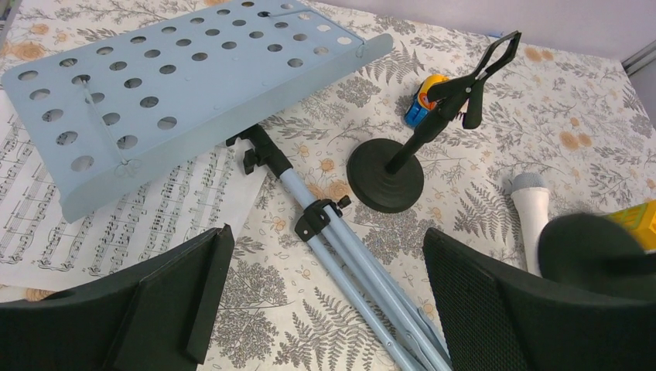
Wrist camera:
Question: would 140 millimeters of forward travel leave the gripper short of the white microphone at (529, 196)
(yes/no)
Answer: Yes.

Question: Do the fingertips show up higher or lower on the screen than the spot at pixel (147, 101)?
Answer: In the shot, the fingertips appear lower than the spot at pixel (147, 101).

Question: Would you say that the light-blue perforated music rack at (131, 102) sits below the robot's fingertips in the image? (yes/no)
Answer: No.

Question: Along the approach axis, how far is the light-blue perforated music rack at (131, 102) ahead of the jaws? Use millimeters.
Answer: Around 223 millimeters to go.

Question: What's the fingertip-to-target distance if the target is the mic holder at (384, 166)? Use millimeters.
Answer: That's about 309 millimeters.

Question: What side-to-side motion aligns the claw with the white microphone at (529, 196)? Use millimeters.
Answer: Looks like 284 millimeters right.

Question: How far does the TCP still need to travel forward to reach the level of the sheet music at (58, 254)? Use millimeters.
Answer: The sheet music at (58, 254) is 80 millimeters ahead.

